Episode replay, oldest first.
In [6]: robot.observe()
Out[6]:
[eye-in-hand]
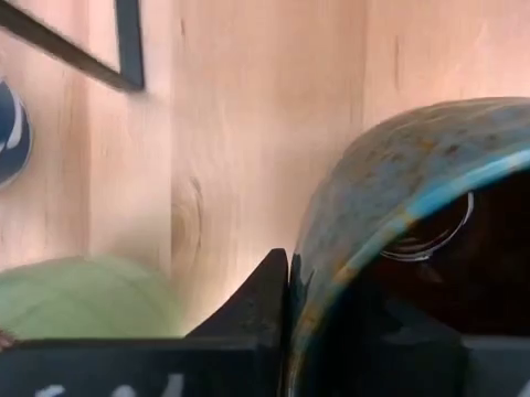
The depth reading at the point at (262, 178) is 17.4 cm.
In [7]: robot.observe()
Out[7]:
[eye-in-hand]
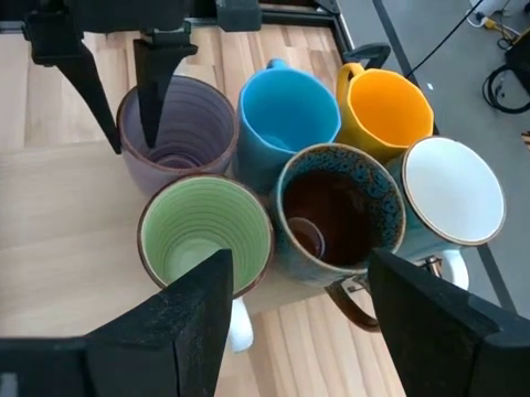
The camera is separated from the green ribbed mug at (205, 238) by 26.0 cm.
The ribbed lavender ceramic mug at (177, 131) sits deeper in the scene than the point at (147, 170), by 6.5 cm.
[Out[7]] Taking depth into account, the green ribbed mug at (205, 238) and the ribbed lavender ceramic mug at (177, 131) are 11.3 cm apart.
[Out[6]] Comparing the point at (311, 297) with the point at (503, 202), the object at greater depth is the point at (503, 202).
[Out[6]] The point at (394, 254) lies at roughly 16.0 cm from the camera.
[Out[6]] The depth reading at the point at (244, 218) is 17.6 cm.
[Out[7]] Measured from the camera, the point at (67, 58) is 19.7 cm away.
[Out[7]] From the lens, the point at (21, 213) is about 30.9 cm away.
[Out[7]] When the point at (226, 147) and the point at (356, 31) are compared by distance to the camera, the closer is the point at (226, 147).
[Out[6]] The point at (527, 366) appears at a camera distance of 3.5 cm.
